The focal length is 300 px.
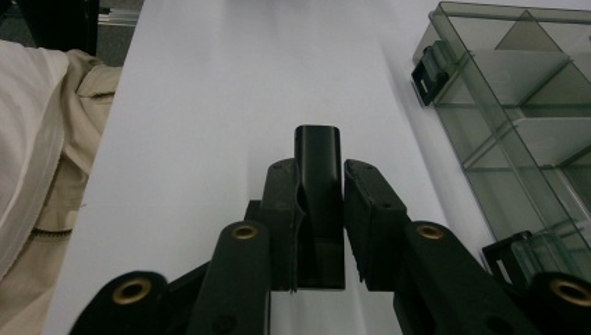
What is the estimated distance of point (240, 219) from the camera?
14.1 cm

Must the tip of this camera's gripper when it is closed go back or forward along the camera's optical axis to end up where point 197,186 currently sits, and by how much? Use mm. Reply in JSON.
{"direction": "forward", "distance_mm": 35}

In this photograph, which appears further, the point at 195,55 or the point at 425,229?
the point at 195,55

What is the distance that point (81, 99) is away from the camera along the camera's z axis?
23.9 cm

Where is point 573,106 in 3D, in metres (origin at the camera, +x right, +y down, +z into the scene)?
(0.157, -0.034, 0.169)

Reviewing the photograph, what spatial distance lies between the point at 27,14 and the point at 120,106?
0.304 m

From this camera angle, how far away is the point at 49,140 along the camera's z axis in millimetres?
202

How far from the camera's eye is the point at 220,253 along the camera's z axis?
61 millimetres

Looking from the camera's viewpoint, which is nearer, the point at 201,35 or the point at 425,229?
the point at 425,229

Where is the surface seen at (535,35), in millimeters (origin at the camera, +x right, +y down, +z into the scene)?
(151, -82, 189)

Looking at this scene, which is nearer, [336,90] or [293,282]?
[293,282]

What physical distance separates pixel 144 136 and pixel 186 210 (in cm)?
5.0

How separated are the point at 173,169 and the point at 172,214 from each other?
0.079 ft

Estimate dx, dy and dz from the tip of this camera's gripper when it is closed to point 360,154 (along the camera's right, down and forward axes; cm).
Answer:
(2.8, -1.4, 5.7)

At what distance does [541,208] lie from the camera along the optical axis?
0.121 meters

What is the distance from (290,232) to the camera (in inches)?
2.79

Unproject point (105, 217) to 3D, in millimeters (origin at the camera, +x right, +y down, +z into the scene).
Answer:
(-85, 22, 134)

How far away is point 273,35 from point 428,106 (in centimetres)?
11.7

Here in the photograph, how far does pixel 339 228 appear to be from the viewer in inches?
3.33

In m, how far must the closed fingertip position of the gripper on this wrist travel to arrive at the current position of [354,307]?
0.057

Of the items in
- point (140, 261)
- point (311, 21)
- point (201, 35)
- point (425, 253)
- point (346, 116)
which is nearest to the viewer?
point (425, 253)

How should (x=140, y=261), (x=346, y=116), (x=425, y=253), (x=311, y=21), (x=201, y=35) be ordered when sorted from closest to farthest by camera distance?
(x=425, y=253) → (x=140, y=261) → (x=346, y=116) → (x=201, y=35) → (x=311, y=21)

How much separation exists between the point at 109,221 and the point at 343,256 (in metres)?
0.109

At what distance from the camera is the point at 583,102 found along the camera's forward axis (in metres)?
0.164

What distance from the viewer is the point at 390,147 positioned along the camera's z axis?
0.175m

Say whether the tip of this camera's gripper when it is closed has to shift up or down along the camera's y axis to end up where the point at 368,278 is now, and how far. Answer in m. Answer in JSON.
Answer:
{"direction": "down", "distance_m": 0.021}

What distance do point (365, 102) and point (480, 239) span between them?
99 mm
